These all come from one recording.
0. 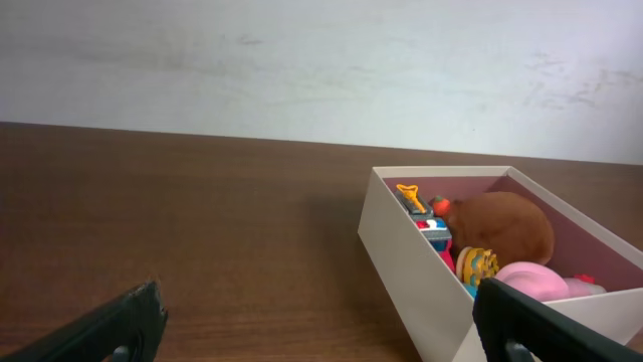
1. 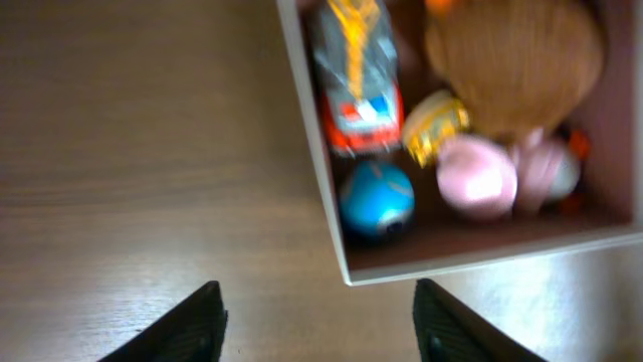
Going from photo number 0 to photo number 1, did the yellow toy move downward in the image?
No.
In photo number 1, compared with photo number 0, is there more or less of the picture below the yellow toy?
More.
